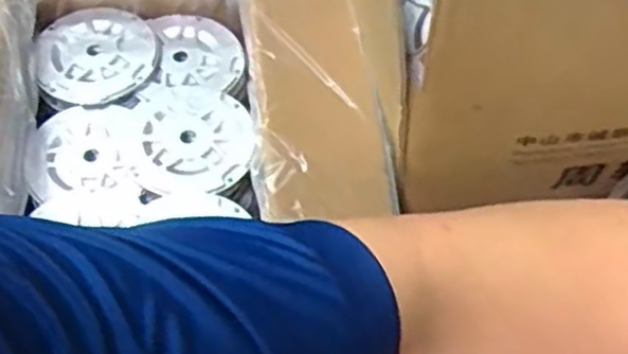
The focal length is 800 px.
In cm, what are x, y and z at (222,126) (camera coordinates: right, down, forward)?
(-9.3, -5.1, 80.8)

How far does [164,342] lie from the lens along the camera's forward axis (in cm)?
25.7

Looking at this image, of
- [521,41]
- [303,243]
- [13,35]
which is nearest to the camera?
[303,243]

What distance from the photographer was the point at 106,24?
2.883 feet

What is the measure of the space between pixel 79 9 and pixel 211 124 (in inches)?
8.50

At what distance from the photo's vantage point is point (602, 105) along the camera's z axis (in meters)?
0.67

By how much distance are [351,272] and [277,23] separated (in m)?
0.53

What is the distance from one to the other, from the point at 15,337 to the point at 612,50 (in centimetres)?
51.5

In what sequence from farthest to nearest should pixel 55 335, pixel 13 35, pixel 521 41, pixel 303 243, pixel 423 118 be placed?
pixel 13 35 → pixel 423 118 → pixel 521 41 → pixel 303 243 → pixel 55 335

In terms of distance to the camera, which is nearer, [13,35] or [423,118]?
[423,118]

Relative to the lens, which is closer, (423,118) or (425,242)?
(425,242)

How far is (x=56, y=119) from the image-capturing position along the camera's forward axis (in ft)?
2.67

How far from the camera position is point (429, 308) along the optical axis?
320mm

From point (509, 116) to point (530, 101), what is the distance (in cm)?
2.2

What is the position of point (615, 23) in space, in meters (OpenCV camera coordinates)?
(0.214, -0.109, 0.589)

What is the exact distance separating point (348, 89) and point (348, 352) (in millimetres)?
590

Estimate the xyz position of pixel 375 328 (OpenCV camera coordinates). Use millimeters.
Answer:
(23, 57, 301)

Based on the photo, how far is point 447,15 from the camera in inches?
22.97

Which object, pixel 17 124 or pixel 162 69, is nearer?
pixel 17 124

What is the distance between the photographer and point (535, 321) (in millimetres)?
320

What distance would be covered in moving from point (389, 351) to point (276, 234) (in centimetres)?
6.2

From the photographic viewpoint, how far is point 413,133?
700mm

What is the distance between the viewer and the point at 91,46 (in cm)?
85.8
